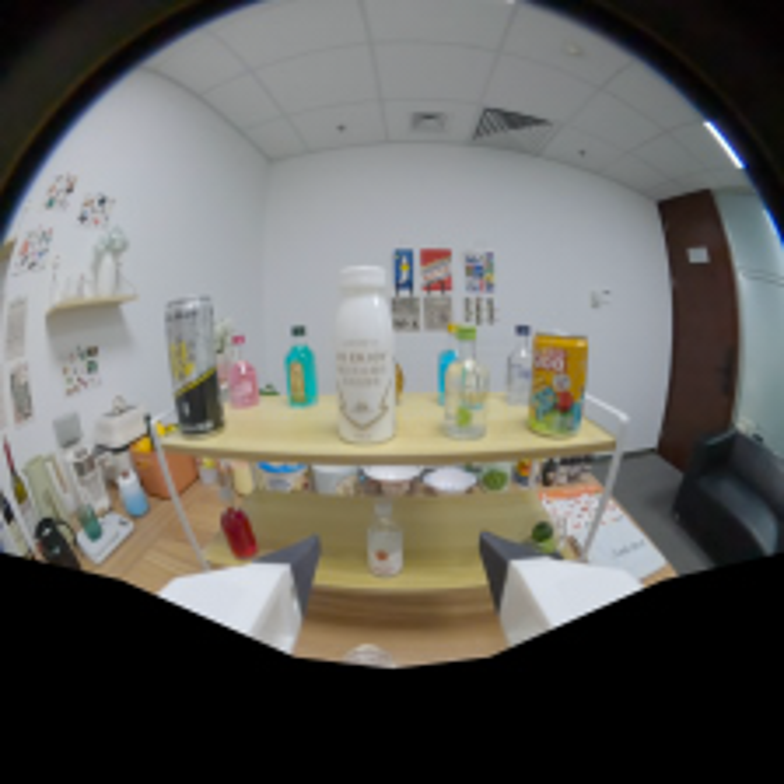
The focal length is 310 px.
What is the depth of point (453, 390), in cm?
25.7
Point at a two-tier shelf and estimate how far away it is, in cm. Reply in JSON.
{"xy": [421, 442], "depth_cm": 26.2}
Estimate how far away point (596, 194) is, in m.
1.67
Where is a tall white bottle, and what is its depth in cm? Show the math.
Position in the image: (365, 355)
Opposite edges: (364, 267), (364, 442)
Span in pixels = 442 − 267 = 175 px
Real span ≈ 14.6 cm
Distance = focal length × real span ÷ span in pixels = 310 × 14.6 ÷ 175 = 25.9 cm
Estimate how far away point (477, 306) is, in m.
1.98
